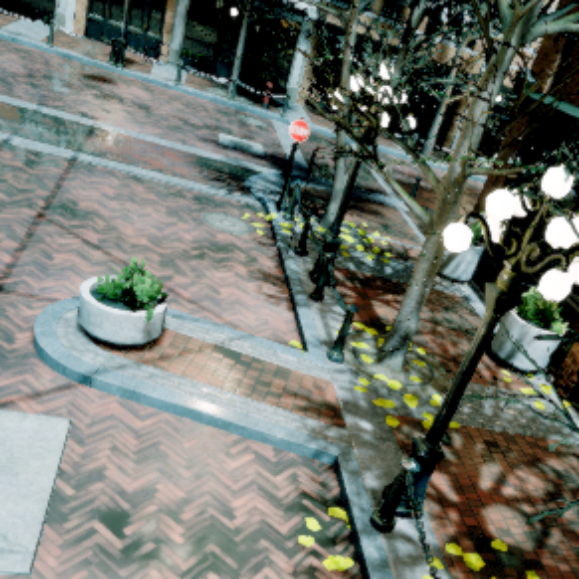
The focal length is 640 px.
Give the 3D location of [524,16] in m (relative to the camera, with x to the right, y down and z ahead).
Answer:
(2.69, -3.01, 7.71)

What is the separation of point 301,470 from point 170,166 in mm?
10858

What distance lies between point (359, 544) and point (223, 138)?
16.3 metres

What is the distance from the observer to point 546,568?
20.5ft

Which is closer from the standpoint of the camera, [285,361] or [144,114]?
[285,361]

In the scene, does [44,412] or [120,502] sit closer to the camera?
[120,502]

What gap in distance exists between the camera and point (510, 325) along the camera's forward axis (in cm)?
1052

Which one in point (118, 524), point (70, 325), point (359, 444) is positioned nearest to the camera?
point (118, 524)

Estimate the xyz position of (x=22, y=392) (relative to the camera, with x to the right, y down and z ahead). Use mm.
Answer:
(-2828, 1150, 6949)

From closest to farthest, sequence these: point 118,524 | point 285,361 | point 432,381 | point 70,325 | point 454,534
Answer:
1. point 118,524
2. point 454,534
3. point 70,325
4. point 285,361
5. point 432,381

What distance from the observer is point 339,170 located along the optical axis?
14.3m

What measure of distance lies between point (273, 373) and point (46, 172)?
7418 mm

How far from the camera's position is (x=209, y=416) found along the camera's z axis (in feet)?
23.6

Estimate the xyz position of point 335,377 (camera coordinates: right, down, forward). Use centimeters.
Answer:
(65, 125, 876)

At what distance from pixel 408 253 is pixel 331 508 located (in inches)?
372

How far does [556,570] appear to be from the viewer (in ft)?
20.5

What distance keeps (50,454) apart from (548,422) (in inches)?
275

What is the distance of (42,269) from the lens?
9.65 meters

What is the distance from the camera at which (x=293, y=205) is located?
14.5 m

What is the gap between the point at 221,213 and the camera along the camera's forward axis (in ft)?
46.3

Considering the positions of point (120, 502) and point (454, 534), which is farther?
point (454, 534)

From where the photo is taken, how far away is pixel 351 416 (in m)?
7.94

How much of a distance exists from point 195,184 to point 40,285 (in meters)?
6.84
